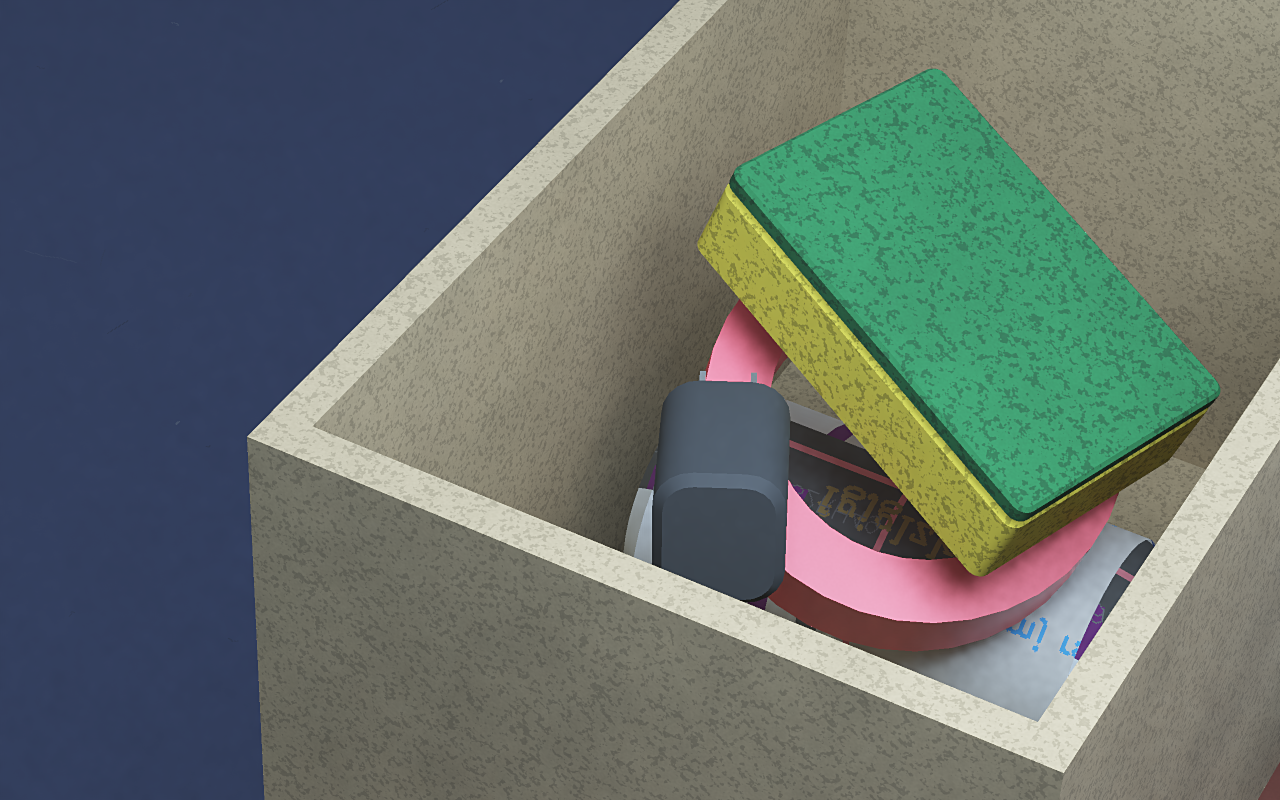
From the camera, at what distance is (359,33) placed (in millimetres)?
2430

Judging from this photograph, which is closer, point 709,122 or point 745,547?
point 745,547

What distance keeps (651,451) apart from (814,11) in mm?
131

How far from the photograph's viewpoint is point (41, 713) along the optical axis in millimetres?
1937

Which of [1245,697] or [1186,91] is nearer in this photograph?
[1245,697]

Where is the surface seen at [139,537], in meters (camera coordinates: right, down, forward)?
(-0.286, 0.079, 2.044)

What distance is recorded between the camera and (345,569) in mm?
812

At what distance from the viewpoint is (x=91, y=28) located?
7.951 feet

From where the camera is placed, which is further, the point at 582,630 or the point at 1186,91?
the point at 1186,91

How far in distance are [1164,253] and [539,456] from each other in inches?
8.01

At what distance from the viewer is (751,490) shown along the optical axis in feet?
2.719

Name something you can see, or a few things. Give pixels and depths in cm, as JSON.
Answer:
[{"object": "sponge", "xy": [956, 318], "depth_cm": 86.5}]

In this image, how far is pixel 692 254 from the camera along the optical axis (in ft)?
3.220

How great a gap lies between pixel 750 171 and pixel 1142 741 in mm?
174

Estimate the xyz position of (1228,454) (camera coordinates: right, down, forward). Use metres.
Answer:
(0.133, 0.012, 0.809)

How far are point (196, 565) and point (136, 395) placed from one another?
154mm

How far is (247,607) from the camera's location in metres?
2.004

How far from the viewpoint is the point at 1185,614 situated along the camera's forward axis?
0.787 metres
